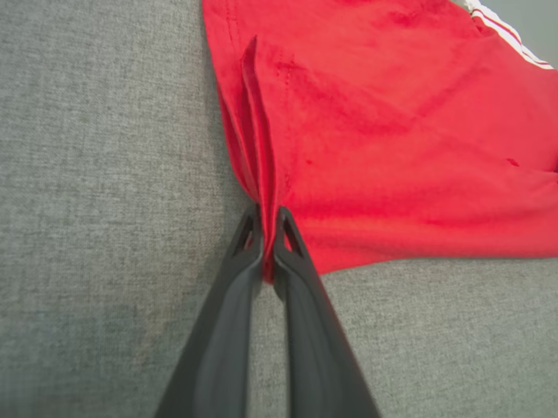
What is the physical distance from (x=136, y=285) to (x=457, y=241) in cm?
15.8

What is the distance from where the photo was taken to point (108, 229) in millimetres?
91

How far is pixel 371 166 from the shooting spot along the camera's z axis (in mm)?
143

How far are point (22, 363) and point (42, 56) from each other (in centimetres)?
10.6

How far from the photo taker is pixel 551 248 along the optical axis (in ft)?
0.641

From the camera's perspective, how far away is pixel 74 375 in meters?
0.078

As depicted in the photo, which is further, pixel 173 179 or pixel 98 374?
pixel 173 179

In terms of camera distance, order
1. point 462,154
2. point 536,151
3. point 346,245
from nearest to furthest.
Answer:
point 346,245 → point 462,154 → point 536,151

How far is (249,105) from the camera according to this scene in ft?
0.400

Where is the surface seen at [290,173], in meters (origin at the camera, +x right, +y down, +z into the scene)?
(0.005, -0.015, 0.120)

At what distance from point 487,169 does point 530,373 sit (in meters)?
0.120

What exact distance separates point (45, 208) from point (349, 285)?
11.8 cm

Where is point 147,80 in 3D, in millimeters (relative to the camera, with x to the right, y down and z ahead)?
(-54, -53, 111)

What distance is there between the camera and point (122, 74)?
0.352 ft

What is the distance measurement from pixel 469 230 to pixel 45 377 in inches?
7.85

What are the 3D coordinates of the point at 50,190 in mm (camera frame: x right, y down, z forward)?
(-75, -6, 86)

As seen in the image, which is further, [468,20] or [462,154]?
[468,20]

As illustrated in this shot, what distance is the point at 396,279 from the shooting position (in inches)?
5.45

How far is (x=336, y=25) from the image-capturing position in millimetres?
170

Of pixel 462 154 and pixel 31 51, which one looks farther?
pixel 462 154

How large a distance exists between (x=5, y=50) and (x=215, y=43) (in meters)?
0.082

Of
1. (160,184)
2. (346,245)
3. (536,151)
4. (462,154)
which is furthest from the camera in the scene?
(536,151)

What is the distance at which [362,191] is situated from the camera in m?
0.135
